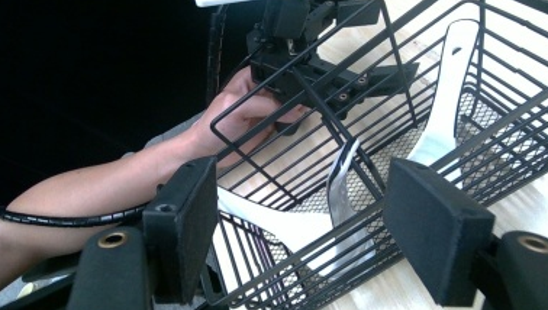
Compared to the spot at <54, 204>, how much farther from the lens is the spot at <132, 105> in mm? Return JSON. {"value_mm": 857}
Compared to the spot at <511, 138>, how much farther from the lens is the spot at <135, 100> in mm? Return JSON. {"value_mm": 928}
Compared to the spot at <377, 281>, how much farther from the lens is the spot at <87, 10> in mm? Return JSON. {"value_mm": 626}
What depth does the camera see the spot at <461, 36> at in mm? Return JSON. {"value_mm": 185}
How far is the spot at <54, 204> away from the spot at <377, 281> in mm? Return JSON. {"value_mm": 314}
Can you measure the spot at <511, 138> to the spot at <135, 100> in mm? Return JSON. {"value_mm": 1171}
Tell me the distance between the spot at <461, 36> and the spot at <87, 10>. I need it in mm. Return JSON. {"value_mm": 981}
